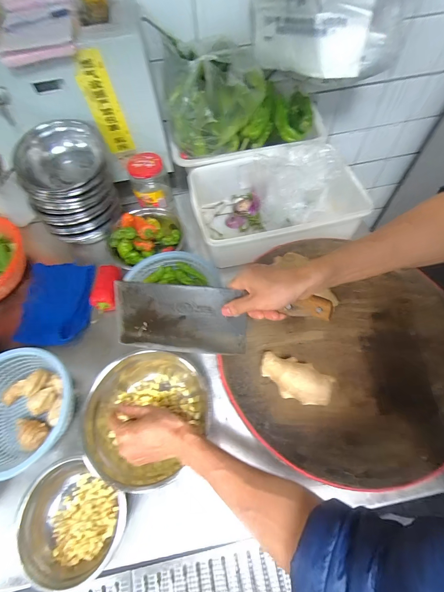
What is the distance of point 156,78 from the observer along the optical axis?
2.422 feet

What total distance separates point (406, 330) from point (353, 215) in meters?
0.24

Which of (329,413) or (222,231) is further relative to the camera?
(222,231)

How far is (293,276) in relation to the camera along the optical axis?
0.33m

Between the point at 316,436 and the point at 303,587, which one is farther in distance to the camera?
the point at 316,436

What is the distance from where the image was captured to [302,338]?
485 mm

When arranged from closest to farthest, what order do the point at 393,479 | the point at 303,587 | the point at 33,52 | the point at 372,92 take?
the point at 303,587 → the point at 393,479 → the point at 33,52 → the point at 372,92

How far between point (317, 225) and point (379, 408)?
0.34 m

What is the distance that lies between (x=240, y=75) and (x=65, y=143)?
398 millimetres

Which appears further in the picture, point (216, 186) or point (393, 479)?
point (216, 186)

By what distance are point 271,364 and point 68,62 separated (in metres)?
0.65

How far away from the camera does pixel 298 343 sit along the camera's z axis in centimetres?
48.2

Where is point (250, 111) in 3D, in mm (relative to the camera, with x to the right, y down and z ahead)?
(63, -409, 616)

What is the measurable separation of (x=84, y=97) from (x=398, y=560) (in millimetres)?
805

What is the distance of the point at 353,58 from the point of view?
22.61 inches

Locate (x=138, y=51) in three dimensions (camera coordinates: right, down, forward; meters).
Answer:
(-0.156, -0.459, 0.521)

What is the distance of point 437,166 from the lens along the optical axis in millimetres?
1189

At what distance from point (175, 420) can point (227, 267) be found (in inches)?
14.14

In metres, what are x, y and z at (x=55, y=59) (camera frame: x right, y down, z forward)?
(-0.299, -0.424, 0.497)

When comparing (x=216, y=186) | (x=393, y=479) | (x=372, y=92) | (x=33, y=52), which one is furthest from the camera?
(x=372, y=92)

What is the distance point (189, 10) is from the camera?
0.68 metres

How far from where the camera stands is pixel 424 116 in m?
1.03

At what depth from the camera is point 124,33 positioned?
496 millimetres
